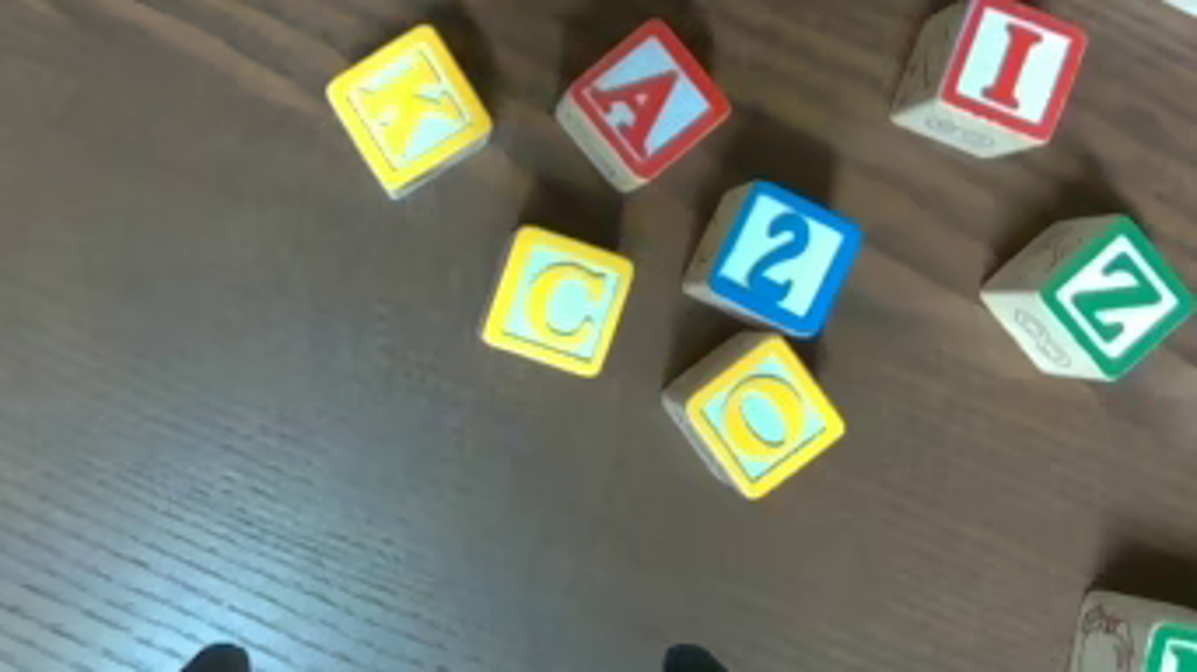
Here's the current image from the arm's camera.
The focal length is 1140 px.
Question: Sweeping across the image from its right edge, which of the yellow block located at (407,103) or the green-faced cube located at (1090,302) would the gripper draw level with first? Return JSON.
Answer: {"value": "the green-faced cube"}

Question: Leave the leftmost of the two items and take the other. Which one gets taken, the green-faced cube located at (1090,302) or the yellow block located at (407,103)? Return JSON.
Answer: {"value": "the green-faced cube"}

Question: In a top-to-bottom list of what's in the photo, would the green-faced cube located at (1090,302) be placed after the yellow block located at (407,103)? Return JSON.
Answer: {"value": "yes"}

